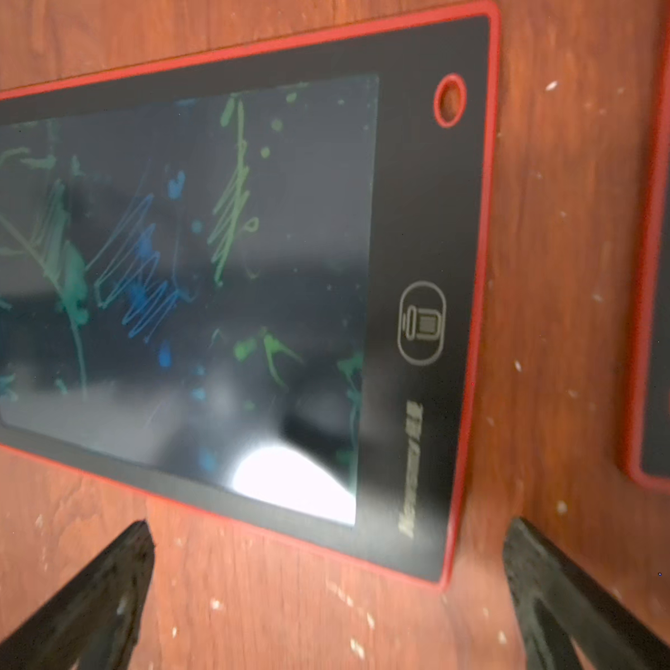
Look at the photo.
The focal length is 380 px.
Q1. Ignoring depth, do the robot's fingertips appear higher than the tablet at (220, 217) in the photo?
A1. No.

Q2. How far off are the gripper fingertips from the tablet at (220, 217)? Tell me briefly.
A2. Around 9.5 centimetres to the tablet at (220, 217).

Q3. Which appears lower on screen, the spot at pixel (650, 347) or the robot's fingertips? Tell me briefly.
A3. In the photo, the robot's fingertips appear lower than the spot at pixel (650, 347).

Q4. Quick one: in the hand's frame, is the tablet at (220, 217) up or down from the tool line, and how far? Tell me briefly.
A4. It's 6.5 centimetres up in the gripper's frame.

